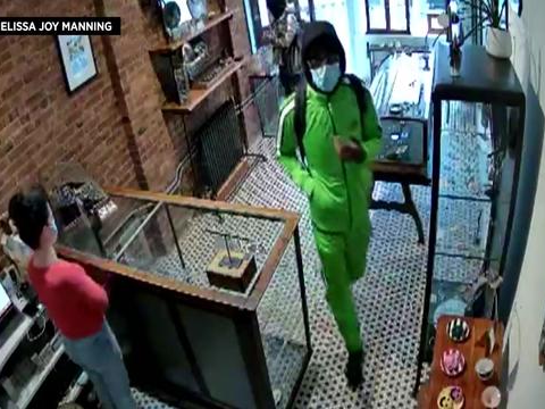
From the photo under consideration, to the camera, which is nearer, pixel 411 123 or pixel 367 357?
pixel 367 357

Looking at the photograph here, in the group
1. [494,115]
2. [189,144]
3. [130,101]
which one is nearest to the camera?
[494,115]

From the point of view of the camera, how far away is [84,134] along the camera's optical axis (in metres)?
3.96

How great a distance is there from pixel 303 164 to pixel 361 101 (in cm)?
43

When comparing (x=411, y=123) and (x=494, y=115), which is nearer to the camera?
(x=494, y=115)

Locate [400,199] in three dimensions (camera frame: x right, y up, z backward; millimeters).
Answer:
(984, 39, -4744)

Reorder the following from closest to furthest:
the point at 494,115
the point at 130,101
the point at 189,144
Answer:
the point at 494,115 → the point at 130,101 → the point at 189,144

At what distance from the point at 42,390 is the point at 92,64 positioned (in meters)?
2.00

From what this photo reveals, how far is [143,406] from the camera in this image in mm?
3506

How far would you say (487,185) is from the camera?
2979 mm

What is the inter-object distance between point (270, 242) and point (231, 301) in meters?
0.77

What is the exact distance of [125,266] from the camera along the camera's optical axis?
300 centimetres

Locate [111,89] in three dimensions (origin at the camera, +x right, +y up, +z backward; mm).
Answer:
(-1082, 776, -4189)

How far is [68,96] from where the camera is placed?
12.4 ft

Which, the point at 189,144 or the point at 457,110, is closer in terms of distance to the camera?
the point at 457,110

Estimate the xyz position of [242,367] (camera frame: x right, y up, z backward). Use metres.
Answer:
(-0.14, -0.75, -2.86)

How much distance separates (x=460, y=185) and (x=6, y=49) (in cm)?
245

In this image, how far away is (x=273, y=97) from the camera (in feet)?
20.1

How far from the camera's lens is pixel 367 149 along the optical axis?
9.89 ft

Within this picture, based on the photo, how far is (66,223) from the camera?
3605 millimetres

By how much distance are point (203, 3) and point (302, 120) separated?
8.19ft

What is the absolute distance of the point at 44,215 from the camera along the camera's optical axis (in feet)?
8.20

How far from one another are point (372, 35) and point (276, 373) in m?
4.67
